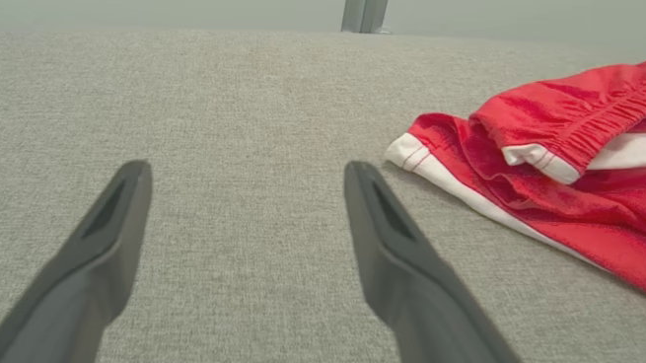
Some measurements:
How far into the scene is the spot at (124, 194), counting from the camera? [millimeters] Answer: approximately 87 millimeters
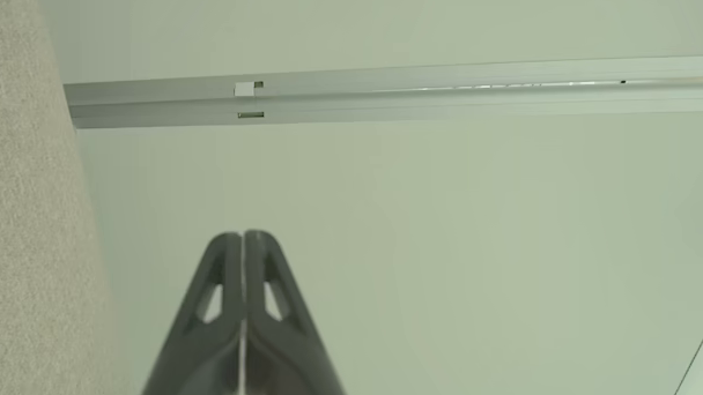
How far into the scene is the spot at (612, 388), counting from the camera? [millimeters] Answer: approximately 1025 millimeters
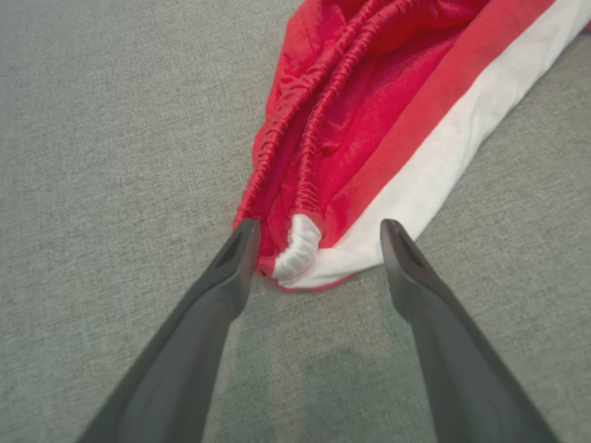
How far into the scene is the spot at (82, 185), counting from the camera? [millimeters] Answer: approximately 147 millimeters
